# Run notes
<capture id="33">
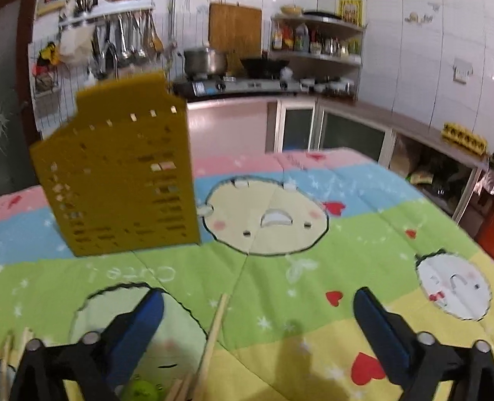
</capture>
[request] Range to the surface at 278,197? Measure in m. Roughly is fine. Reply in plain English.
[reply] Depth: 0.29 m.
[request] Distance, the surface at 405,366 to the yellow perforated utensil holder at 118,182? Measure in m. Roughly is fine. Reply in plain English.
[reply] My estimate is 0.22 m.
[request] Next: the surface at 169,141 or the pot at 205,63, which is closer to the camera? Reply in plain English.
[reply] Going with the surface at 169,141.
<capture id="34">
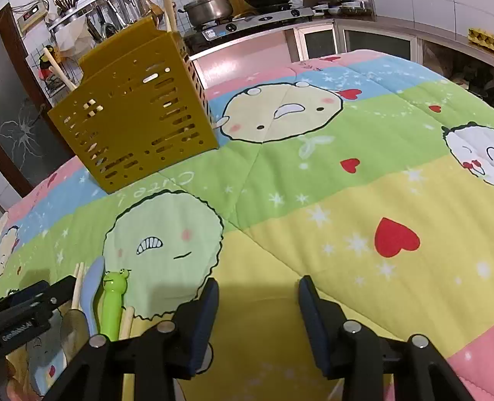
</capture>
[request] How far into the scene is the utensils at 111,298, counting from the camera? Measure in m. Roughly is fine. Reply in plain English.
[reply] 0.14 m, roughly.
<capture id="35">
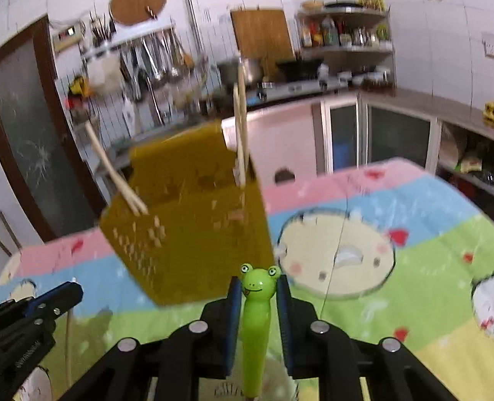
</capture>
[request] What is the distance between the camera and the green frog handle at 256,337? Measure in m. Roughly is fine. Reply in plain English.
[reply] Maybe 0.10 m.
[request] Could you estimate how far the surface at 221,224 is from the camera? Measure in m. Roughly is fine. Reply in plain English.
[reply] It's about 0.20 m away.
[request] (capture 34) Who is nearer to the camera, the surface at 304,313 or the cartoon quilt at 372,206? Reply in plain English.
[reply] Going with the surface at 304,313.
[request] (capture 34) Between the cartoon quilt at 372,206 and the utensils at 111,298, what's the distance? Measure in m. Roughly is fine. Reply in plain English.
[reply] Looks like 0.18 m.
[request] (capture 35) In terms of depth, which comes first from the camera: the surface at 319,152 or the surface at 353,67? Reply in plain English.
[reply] Looks like the surface at 319,152.
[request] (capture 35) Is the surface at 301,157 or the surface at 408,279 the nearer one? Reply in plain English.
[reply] It looks like the surface at 408,279 is nearer.
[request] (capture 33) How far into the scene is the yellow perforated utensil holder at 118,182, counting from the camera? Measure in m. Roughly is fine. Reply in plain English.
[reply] The depth is 0.18 m.
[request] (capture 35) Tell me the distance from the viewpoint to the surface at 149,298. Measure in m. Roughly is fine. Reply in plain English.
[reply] The camera is 0.26 m from the surface at 149,298.
